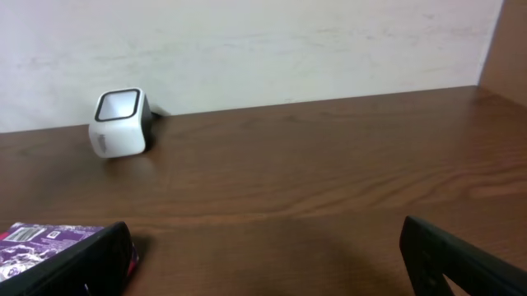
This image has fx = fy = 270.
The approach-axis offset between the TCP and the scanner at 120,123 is 34.4 cm.
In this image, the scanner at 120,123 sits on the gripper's left.
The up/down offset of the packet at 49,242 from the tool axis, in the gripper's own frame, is 10.7 cm down.
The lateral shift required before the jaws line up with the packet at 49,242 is 19.2 cm to the left.
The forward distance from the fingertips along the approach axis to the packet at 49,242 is 10.9 cm.
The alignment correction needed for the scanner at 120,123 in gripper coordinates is 23.6 cm to the left and 7.7 cm down.
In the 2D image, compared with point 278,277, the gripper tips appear higher.
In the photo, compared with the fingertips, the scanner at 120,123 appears higher.
